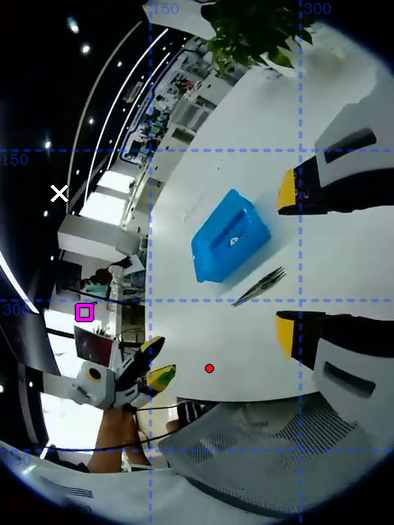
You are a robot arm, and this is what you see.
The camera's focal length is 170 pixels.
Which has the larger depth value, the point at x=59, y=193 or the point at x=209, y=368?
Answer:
the point at x=59, y=193
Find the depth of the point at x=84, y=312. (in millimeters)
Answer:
3357mm
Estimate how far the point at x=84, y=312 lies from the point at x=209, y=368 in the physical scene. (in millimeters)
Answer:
4240mm
